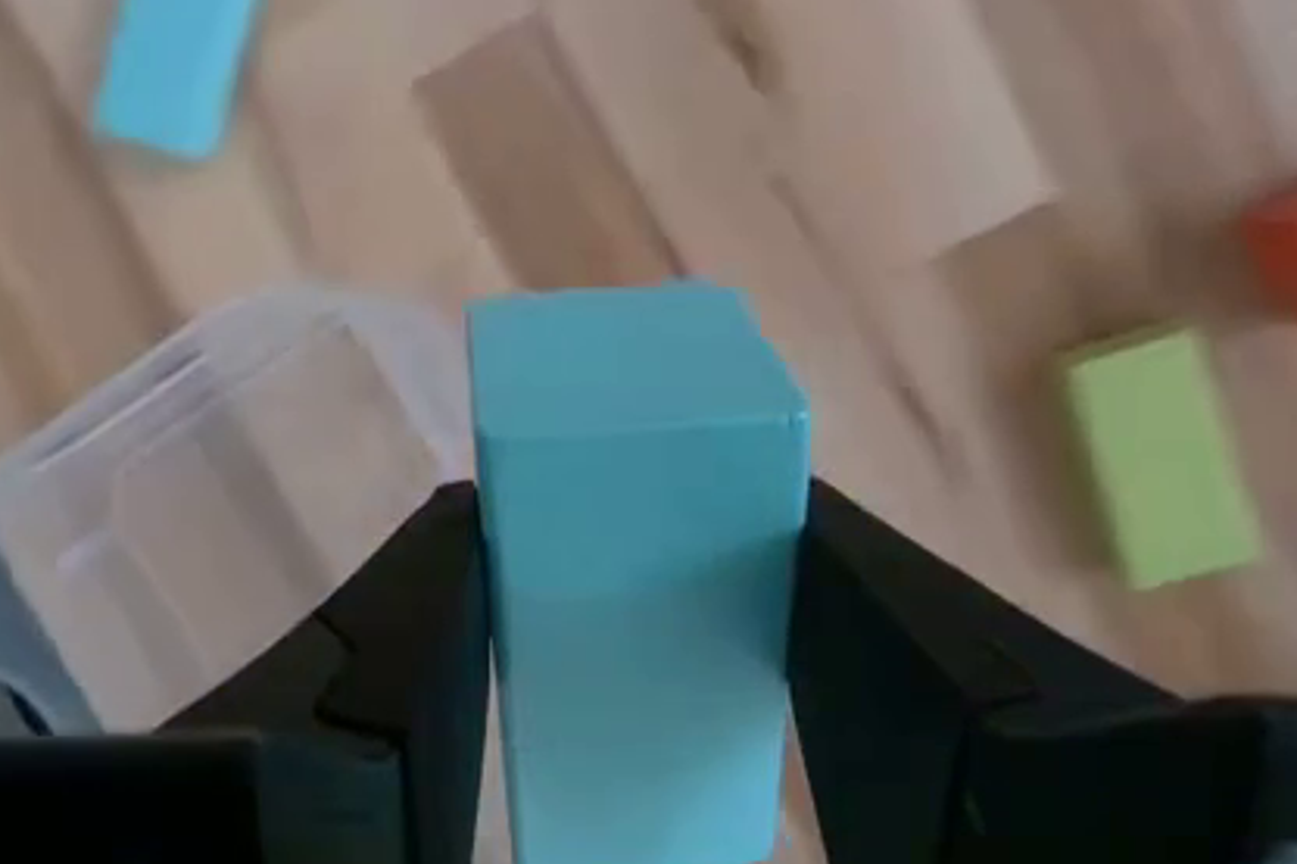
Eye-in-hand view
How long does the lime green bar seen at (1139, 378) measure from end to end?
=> About 6.2 cm
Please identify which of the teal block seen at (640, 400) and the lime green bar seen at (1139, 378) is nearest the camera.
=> The teal block
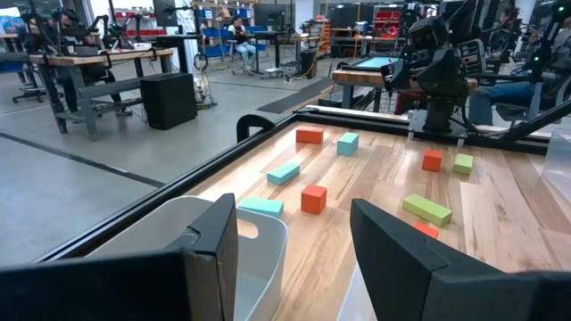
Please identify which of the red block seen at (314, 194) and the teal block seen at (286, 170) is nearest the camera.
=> The red block
